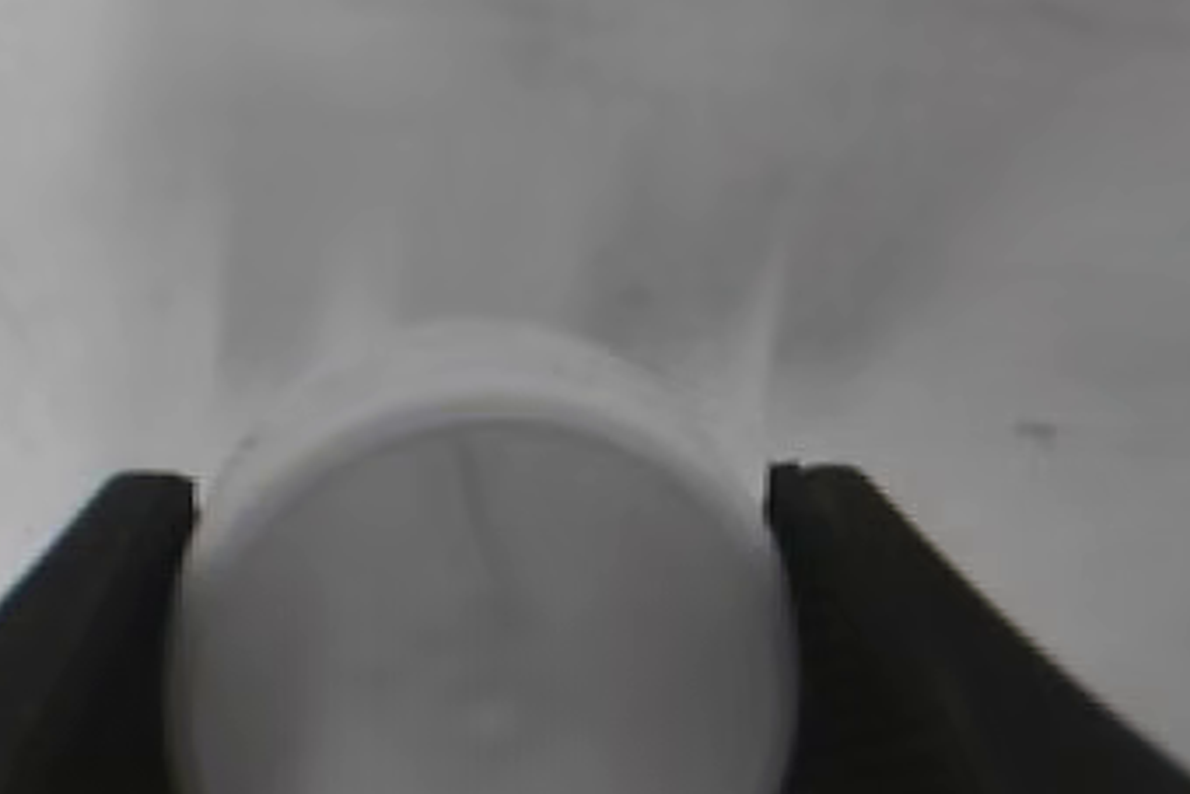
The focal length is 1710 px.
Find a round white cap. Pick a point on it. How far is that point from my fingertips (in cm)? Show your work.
Where the fingertips would meet: at (488, 597), depth ≈ 12.1 cm
Round white cap: at (477, 662), depth ≈ 10.2 cm
Forward = object depth - fingertip depth = 10.2 - 12.1 = -1.9 cm
Right of the fingertips ≈ 0.0 cm
Down from the fingertips ≈ 0.0 cm
Distance = √(forward² + right² + down²) = √((-1.9)² + 0.0² + 0.0²) = 1.9 cm
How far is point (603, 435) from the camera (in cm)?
10.2
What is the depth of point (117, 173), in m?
0.132
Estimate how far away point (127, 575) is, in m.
0.100
